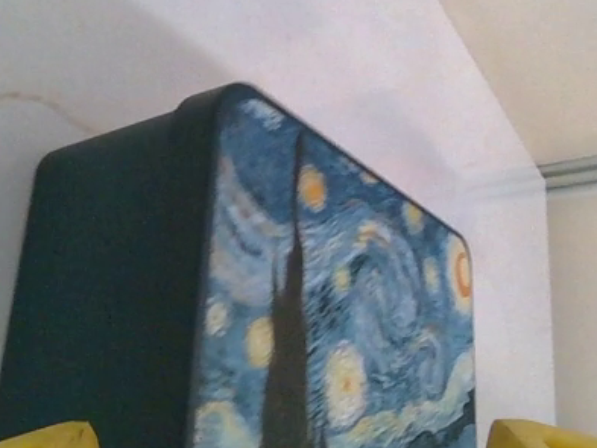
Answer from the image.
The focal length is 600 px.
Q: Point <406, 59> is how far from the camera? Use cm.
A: 44.3 cm
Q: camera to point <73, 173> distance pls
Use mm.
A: 170 mm
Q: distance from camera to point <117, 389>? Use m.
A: 0.136 m
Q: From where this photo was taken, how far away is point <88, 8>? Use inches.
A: 8.0 in
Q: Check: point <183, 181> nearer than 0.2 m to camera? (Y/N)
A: Y
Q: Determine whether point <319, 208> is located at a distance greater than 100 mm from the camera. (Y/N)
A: Y
